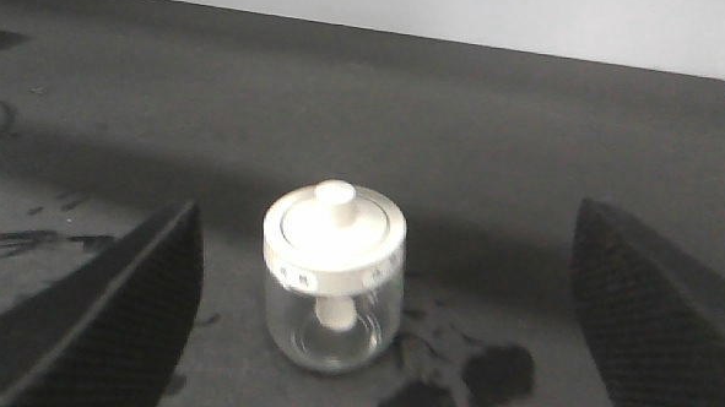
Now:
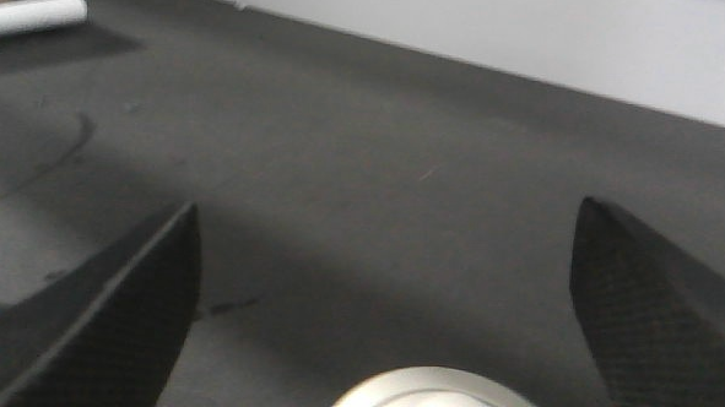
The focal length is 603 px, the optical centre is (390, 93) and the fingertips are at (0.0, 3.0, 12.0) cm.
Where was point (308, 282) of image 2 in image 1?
[231, 187]
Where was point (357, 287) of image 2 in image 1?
[266, 185]
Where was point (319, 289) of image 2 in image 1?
[240, 190]
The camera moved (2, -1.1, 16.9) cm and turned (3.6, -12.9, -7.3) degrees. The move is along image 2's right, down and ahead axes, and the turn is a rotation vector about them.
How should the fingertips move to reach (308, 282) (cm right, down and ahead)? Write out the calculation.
In image 1: (231, 187)
Lens distortion: small
With the camera's turn undone = (231, 187) rotated by (-3.6, 12.9, 7.3) degrees = (356, 210)
Shift in y = 210 − 282 = -72 px
Pixels from centre = 210 − 93 = 117 px
Depth = (focal length × move down − pixels from centre × move ahead) / shift = (603 × (-1.1) − 117 × 16.9) / (-72) = (-663.3 − 1977.3) / (-72) = -2640.6 / (-72) = 36.7 cm
Right of the camera = (x − centre x) × depth / focal length = (308 − 390) × 36.7 / 603 = -5.0 cm
Down from the camera = (y − centre y) × depth / focal length = (282 − 93) × 36.7 / 603 = 11.5 cm
From the fingertips = (right, down, depth) − fingertips = (-5.0, 11.5, 36.7) − (0.0, 3.0, 12.0) = (-5.0, 8.5, 24.7) cm
Between the fingers? no
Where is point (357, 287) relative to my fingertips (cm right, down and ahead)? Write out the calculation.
In image 1: (266, 185)
Lens distortion: small
With the camera's turn undone = (266, 185) rotated by (-3.6, 12.9, 7.3) degrees = (390, 214)
Shift in y = 214 − 287 = -73 px
Pixels from centre = 214 − 93 = 121 px
Depth = (focal length × move down − pixels from centre × move ahead) / shift = (603 × (-1.1) − 121 × 16.9) / (-73) = (-663.3 − 2044.9) / (-73) = -2708.2 / (-73) = 37.1 cm
Right of the camera = (x − centre x) × depth / focal length = (357 − 390) × 37.1 / 603 = -2.0 cm
Down from the camera = (y − centre y) × depth / focal length = (287 − 93) × 37.1 / 603 = 11.9 cm
From the fingertips = (right, down, depth) − fingertips = (-2.0, 11.9, 37.1) − (0.0, 3.0, 12.0) = (-2.0, 8.9, 25.1) cm
Between the fingers? no
